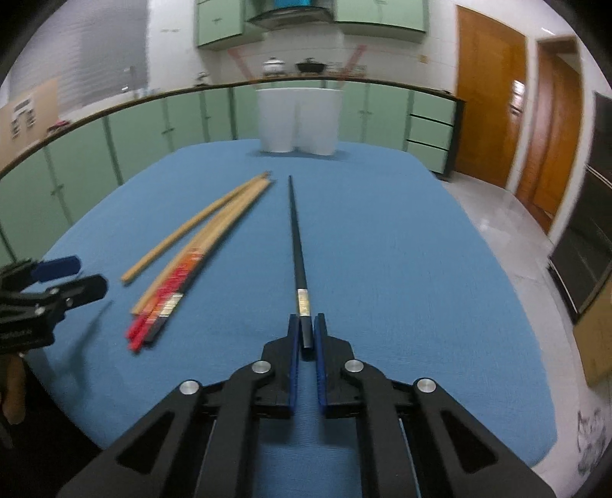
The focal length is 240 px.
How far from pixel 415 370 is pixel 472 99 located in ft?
9.16

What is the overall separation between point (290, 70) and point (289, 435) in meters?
2.88

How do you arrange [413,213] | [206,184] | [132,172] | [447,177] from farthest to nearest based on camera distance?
[447,177] > [132,172] > [206,184] > [413,213]

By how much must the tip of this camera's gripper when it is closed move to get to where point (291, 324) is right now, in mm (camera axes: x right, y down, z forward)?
(-8, -5, -15)

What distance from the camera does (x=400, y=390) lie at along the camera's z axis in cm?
7.0

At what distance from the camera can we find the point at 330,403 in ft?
0.21

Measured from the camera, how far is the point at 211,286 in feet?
0.50

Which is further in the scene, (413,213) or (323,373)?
(413,213)

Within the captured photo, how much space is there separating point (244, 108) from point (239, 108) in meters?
0.06

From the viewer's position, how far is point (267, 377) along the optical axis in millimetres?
74

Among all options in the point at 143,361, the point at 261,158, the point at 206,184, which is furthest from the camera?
the point at 261,158

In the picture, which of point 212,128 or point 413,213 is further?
point 212,128

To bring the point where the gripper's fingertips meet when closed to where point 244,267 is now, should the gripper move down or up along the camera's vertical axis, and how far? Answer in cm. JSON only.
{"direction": "up", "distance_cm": 3.2}

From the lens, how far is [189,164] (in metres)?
0.38

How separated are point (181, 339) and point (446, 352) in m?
0.16

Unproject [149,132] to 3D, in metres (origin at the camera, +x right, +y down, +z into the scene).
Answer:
(-1.089, -0.892, 1.179)

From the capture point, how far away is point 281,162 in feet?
1.16

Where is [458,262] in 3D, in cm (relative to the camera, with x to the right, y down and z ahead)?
(13.4, 0.1, 17.6)

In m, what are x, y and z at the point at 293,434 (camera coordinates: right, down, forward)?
(-0.006, 0.079, 0.086)

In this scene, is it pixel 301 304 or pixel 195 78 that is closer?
pixel 301 304

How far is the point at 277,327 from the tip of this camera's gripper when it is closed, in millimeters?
17

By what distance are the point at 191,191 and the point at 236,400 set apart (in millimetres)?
288

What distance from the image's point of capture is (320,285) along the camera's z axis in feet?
0.51

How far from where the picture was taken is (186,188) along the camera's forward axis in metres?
0.29

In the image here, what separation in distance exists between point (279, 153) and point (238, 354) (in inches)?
14.74

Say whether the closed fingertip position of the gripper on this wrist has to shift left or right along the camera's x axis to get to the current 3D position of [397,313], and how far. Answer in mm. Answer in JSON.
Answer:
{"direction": "right", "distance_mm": 56}

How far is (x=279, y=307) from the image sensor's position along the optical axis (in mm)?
142
